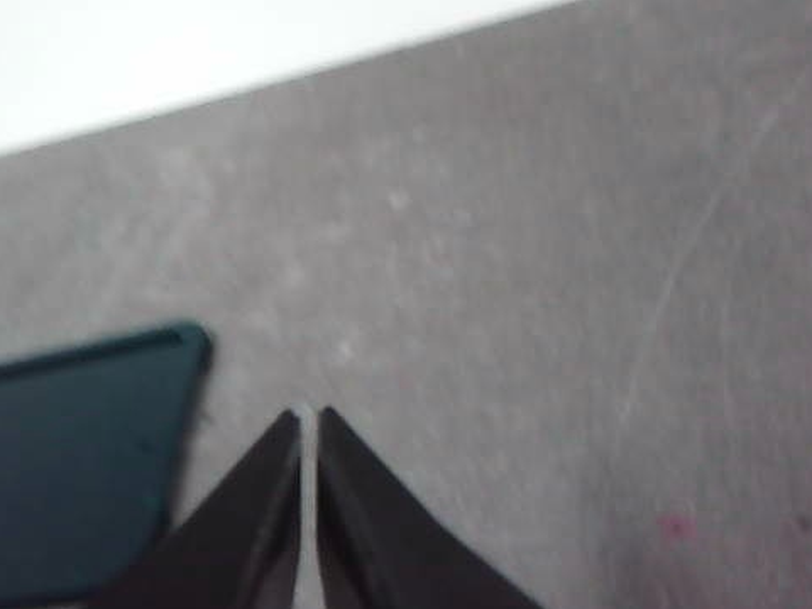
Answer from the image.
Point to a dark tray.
[5, 476]
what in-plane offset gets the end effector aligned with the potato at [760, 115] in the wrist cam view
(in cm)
I can't spot any potato.
